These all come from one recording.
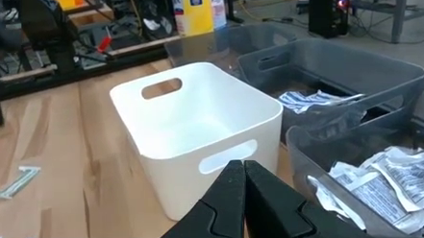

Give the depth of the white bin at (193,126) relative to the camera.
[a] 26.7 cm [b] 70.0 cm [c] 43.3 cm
[c]

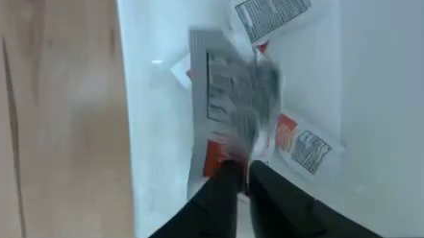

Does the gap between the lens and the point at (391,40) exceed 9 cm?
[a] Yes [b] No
[a]

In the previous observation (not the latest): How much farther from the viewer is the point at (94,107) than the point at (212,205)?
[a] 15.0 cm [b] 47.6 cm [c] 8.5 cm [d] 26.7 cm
[b]

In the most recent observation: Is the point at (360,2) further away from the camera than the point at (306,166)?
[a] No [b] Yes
[a]

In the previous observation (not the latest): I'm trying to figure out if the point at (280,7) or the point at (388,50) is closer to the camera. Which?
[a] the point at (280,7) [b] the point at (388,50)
[b]

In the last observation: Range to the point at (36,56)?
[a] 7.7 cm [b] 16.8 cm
[b]

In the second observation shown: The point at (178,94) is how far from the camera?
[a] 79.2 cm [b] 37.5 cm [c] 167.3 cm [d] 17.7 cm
[d]

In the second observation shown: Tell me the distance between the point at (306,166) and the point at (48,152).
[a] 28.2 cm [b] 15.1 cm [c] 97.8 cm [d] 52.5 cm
[b]

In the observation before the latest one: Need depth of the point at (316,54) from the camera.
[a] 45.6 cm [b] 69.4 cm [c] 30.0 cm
[a]

